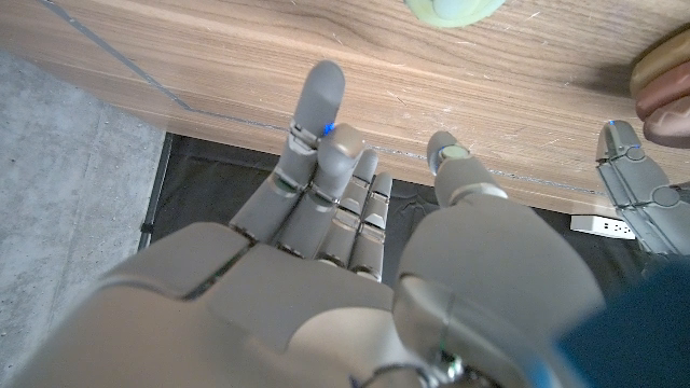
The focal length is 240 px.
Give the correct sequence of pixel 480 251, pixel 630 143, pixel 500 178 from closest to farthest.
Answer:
pixel 480 251, pixel 630 143, pixel 500 178

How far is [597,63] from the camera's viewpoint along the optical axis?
0.619ft

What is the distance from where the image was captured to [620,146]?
181mm

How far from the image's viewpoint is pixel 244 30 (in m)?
0.227

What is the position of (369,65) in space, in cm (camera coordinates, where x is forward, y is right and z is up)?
(24.2, 2.0, 12.8)

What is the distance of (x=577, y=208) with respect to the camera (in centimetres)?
68.7

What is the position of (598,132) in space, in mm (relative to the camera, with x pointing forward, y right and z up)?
(282, 293, 77)

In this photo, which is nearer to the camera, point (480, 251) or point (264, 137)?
point (480, 251)

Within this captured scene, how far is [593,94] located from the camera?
223 mm

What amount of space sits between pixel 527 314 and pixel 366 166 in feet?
0.384

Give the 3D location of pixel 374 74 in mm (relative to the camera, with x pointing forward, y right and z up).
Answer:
(256, 27, 125)

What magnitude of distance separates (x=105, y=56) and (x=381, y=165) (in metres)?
0.512

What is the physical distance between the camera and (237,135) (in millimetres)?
589

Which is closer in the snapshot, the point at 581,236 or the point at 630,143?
the point at 630,143

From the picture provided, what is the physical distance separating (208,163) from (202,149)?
0.044 metres

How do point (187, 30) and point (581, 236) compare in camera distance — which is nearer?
point (187, 30)

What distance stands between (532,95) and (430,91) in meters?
0.097

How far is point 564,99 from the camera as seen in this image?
236mm

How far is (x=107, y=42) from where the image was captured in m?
0.292

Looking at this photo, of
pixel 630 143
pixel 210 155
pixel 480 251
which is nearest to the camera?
pixel 480 251

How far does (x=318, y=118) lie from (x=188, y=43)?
272mm

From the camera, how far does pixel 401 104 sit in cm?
30.2

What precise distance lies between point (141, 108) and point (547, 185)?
2.921 ft
